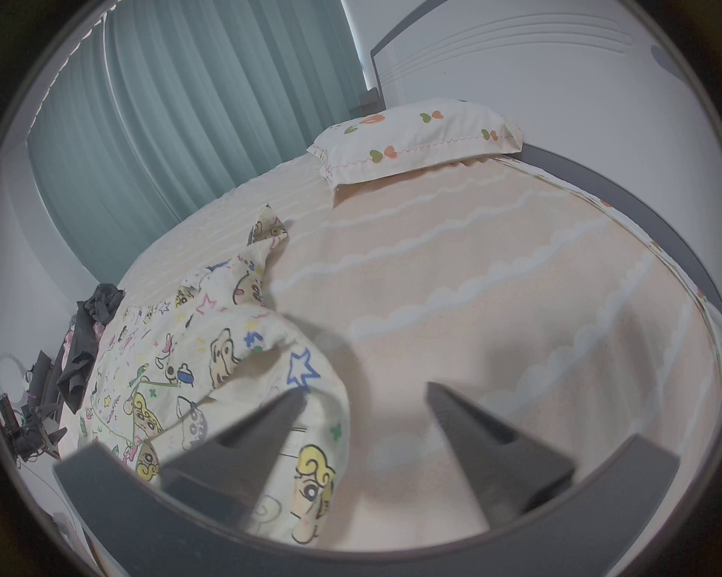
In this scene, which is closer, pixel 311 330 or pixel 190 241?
pixel 311 330

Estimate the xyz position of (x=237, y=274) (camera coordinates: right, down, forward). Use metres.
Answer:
(-0.126, -0.015, 0.179)

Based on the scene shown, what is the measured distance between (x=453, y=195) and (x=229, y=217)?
1.788 ft

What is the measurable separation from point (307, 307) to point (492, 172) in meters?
0.347

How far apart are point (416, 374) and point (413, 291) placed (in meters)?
0.062

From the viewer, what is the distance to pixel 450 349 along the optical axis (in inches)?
4.22

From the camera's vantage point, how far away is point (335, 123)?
3.605 ft

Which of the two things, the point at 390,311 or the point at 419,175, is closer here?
the point at 390,311

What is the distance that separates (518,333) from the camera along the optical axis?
0.328 feet

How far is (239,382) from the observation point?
0.380 ft

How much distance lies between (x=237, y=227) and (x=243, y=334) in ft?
1.163

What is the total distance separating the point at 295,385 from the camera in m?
0.104

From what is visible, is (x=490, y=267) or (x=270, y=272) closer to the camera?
(x=490, y=267)

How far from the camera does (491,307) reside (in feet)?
0.383

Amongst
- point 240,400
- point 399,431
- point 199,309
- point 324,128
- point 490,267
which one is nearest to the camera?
point 399,431

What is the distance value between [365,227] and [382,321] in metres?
0.130

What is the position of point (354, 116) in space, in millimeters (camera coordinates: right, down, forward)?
(-40, -1191, 1072)

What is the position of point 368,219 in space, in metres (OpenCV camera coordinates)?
(0.010, -0.085, 0.231)

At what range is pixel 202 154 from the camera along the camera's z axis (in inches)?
36.22

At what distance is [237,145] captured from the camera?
97.2 centimetres

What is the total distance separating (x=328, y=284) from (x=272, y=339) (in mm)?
70

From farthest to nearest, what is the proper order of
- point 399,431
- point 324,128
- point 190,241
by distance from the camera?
point 324,128 → point 190,241 → point 399,431

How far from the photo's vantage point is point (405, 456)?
77mm
